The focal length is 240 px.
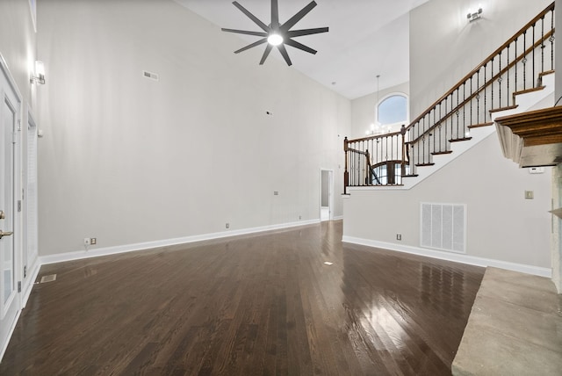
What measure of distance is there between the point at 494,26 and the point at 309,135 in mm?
5377

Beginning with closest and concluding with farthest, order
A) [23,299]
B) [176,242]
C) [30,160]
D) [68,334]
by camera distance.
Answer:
[68,334], [23,299], [30,160], [176,242]

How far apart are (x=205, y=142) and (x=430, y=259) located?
531 centimetres

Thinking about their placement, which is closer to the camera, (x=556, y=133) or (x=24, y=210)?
(x=556, y=133)

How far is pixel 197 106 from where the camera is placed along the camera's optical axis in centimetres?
575

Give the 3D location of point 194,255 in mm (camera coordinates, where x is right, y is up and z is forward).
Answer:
(-1610, -1250, 4473)

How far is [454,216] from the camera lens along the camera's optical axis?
4.07m

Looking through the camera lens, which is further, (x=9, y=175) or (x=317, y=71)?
(x=317, y=71)

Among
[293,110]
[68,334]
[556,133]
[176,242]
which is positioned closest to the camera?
[556,133]

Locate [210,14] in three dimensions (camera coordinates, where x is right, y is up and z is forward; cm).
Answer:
(-171, 420, 582)

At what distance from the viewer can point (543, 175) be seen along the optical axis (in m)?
3.33

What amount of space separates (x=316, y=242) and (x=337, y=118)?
6.57 metres

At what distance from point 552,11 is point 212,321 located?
593 centimetres

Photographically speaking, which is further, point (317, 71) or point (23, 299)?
point (317, 71)

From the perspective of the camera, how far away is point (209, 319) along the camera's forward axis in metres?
2.26

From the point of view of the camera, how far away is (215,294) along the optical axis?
110 inches

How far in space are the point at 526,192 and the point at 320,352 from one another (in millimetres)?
3797

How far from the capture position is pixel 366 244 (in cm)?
521

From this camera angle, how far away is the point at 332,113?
32.9 ft

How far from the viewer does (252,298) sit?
2.71 meters

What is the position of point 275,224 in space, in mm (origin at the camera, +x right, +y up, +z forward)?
(-179, -1143, 7535)

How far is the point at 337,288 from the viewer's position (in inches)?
117

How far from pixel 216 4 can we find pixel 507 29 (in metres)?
5.95
